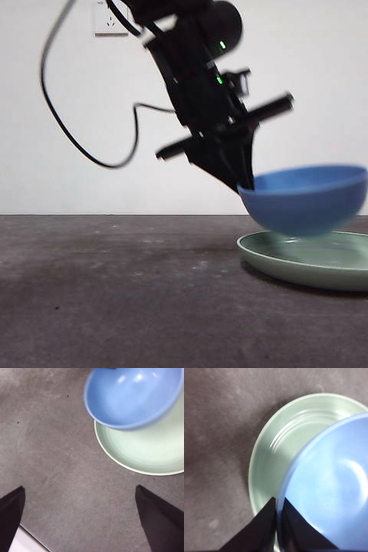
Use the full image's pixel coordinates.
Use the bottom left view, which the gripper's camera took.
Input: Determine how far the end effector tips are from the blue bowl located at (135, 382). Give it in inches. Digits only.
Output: 9.8
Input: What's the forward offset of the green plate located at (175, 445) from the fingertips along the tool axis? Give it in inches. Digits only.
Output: 7.6
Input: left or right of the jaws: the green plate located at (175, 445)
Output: right
